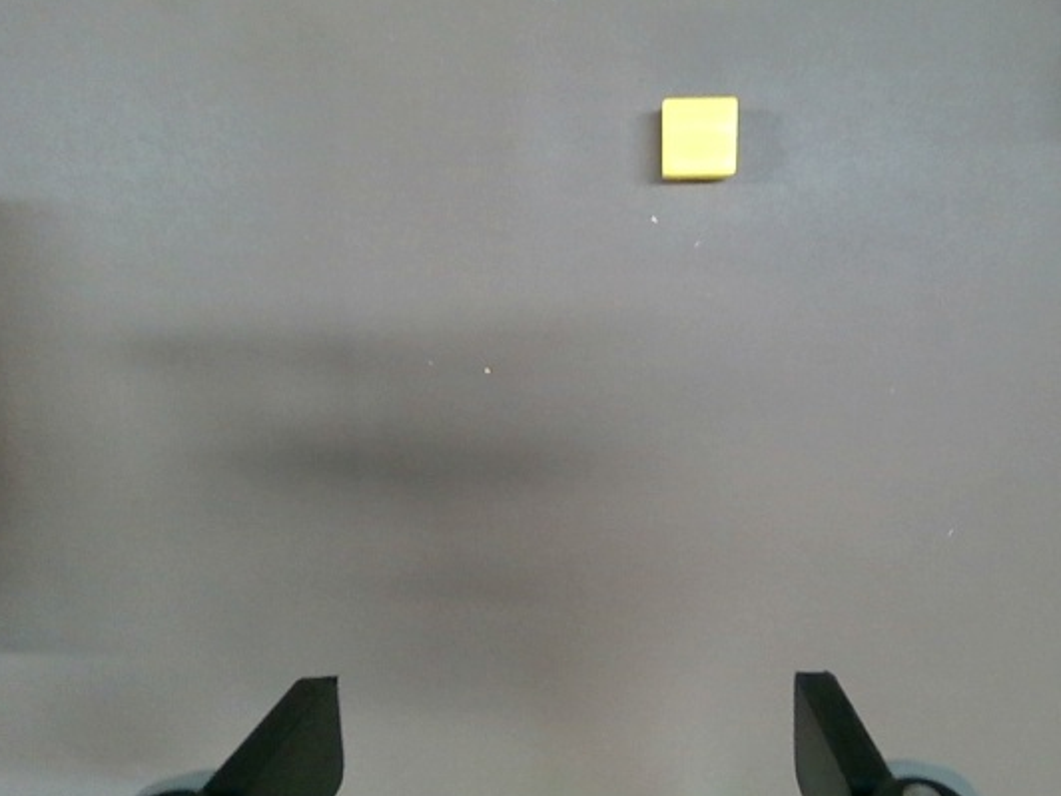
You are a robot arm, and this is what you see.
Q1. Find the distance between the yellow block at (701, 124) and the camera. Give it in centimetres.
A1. It's 51.3 centimetres away.

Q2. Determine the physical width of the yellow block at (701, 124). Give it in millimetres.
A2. It's about 49 millimetres across.

